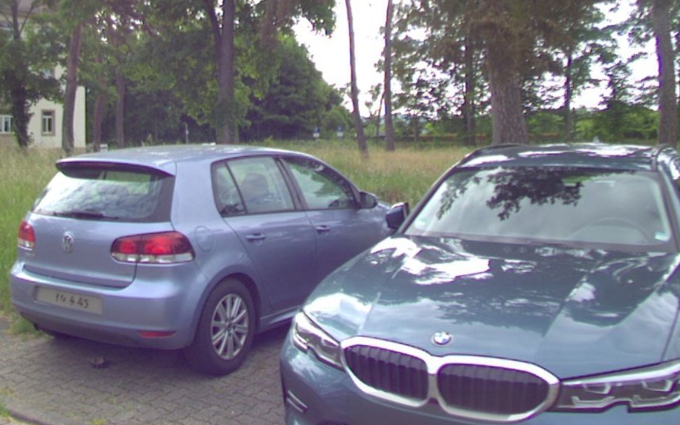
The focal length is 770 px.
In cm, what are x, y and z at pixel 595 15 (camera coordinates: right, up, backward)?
(315, 242, -1016)

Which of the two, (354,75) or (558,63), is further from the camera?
(354,75)

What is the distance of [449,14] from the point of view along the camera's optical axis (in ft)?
170

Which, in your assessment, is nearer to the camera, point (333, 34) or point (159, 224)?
point (159, 224)

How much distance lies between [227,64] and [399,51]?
104 ft

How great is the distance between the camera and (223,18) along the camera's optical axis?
2367cm

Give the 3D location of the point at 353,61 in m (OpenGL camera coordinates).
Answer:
(0.62, 7.42, -39.01)

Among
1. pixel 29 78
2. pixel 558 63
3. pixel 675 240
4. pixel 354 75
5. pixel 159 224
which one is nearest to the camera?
pixel 675 240

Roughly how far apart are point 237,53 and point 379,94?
94.5ft

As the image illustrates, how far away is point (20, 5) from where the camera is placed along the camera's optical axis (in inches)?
1163

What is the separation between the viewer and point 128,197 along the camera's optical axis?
5.09m

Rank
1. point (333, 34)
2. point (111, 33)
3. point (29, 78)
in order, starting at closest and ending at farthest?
point (333, 34)
point (29, 78)
point (111, 33)

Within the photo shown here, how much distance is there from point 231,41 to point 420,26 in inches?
1352

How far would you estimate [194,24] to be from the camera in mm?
27583

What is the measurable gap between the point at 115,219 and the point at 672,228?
3074mm

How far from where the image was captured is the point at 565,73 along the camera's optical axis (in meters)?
11.6

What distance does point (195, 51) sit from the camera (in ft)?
79.5

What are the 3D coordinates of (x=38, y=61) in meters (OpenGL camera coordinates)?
(-12.36, 6.00, -29.74)

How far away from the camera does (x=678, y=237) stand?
425cm

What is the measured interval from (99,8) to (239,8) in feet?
16.1

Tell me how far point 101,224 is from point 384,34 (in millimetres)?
50562

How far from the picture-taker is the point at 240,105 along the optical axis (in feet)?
85.9

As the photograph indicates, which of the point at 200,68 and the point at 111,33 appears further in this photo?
the point at 111,33
